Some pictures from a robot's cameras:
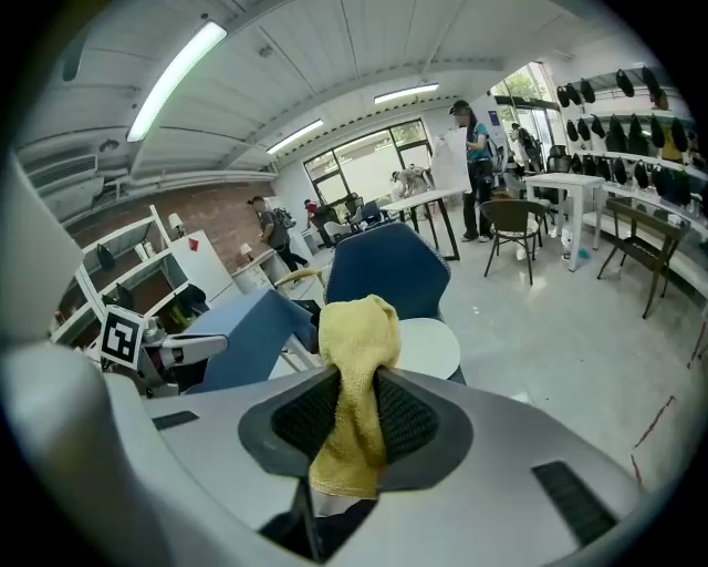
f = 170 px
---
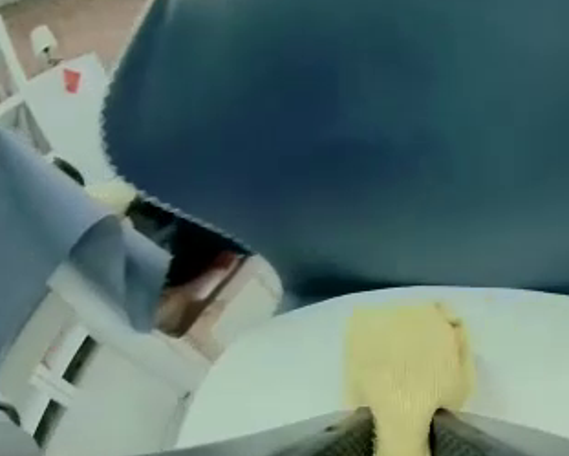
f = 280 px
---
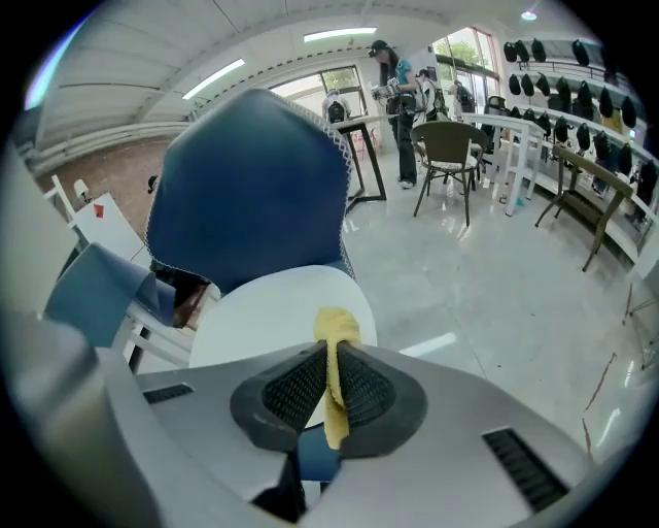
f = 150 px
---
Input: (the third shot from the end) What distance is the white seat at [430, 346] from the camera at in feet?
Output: The range from the camera to the white seat at [430, 346] is 1.7 feet.
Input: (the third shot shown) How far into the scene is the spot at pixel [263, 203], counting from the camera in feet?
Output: The estimated depth of the spot at pixel [263, 203] from the camera is 0.8 feet.
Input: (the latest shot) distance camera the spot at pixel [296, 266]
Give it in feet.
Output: The distance from the camera to the spot at pixel [296, 266] is 1.2 feet.
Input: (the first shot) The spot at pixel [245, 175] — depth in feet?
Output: From the lens, the spot at pixel [245, 175] is about 9.5 feet away.
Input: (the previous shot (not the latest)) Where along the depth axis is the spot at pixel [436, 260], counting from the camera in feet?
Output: The range from the camera to the spot at pixel [436, 260] is 0.6 feet.
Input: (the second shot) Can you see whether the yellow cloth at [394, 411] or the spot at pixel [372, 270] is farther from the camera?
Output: When the yellow cloth at [394, 411] and the spot at pixel [372, 270] are compared by camera distance, the farther is the spot at pixel [372, 270].
